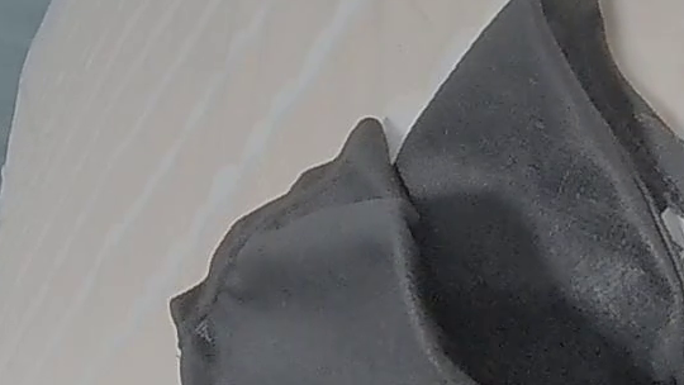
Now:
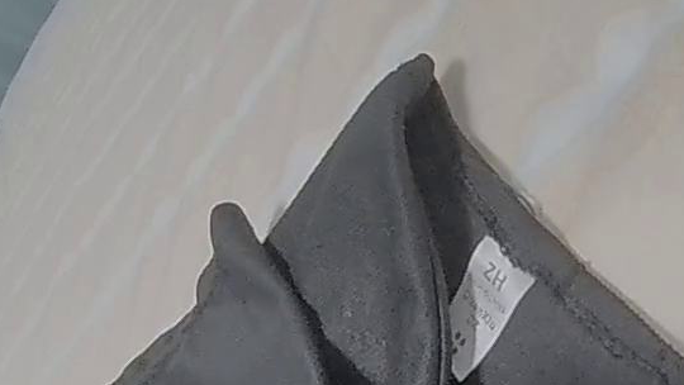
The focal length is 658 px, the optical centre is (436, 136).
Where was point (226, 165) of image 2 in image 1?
[294, 131]
